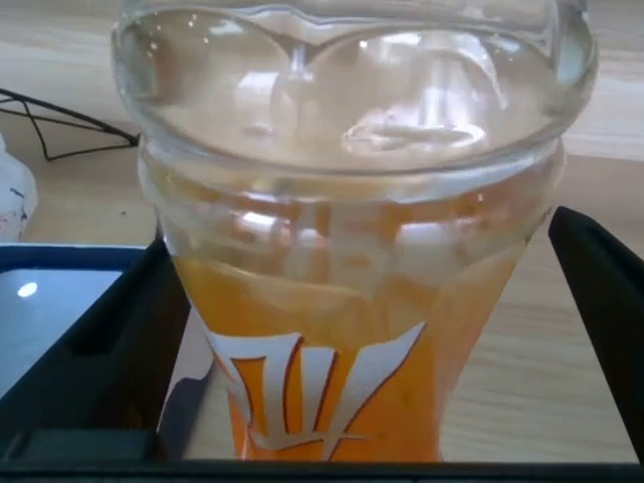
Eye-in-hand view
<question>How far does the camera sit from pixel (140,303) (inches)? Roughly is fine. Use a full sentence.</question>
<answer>Measured from the camera, pixel (140,303) is 4 in away.</answer>
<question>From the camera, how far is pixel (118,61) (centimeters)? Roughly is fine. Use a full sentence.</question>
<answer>The z-distance from the camera to pixel (118,61) is 46 cm.</answer>
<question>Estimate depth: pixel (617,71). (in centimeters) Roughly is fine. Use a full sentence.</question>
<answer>The camera is separated from pixel (617,71) by 33 cm.</answer>
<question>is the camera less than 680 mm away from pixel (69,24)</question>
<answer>yes</answer>
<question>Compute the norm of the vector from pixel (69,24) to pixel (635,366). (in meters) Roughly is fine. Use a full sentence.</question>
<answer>The distance of pixel (69,24) from pixel (635,366) is about 0.53 m.</answer>
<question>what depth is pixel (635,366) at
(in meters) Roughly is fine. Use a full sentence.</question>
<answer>Along the camera's viewing axis, pixel (635,366) is 0.08 m out.</answer>
